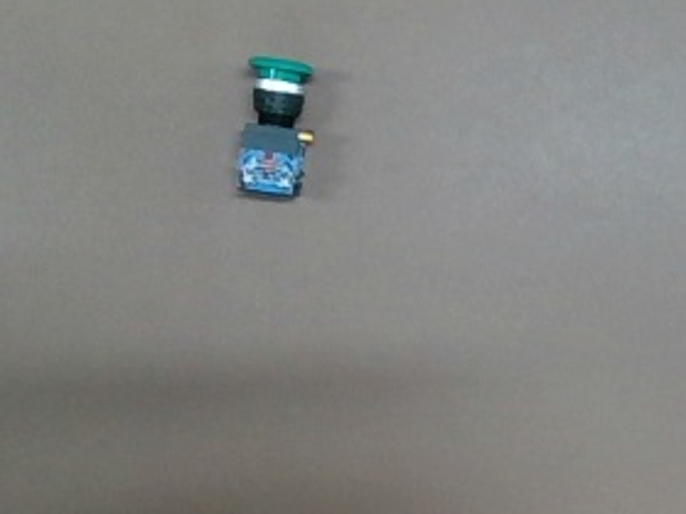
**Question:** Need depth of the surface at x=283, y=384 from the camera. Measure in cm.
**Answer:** 61

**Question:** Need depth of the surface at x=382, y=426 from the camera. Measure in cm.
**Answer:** 61

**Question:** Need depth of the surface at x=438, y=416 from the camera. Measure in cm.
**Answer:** 60

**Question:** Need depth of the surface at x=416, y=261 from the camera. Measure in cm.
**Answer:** 60

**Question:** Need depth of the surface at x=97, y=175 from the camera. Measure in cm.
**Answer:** 62

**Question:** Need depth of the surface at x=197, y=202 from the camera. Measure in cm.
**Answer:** 62

